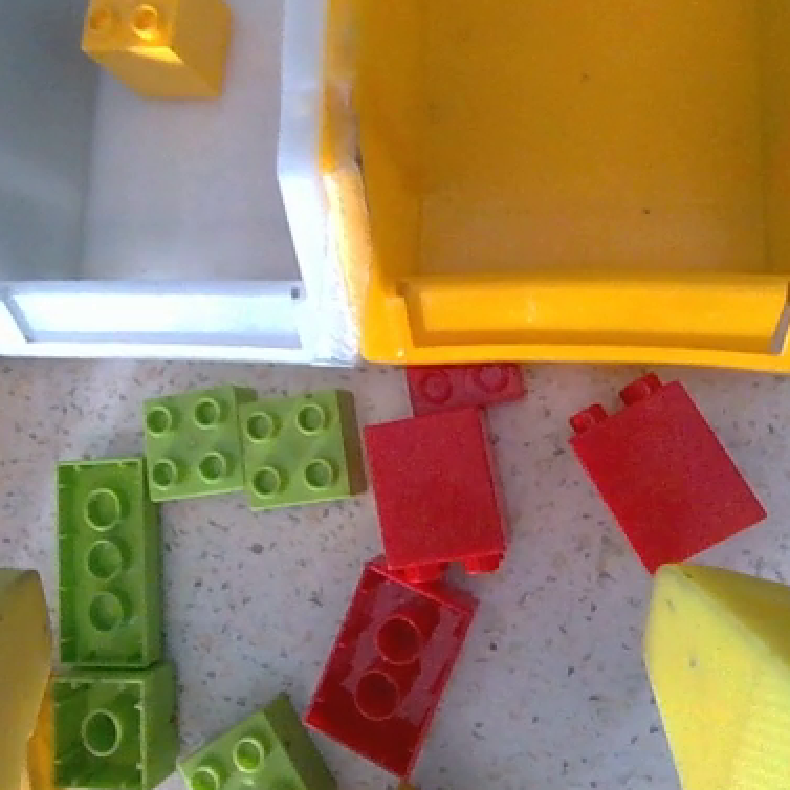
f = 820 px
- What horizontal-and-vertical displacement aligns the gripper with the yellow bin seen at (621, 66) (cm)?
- 8.4 cm right / 2.8 cm up
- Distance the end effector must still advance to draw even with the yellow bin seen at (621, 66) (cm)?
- about 18.6 cm
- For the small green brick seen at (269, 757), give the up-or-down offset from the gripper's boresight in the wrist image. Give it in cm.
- 14.2 cm down
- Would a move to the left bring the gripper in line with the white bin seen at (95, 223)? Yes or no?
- yes
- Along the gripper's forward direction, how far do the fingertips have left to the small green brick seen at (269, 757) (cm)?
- about 8.1 cm
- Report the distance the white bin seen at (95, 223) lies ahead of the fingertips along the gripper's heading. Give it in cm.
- about 20.4 cm
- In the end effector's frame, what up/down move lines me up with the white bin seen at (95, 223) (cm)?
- 3.0 cm down
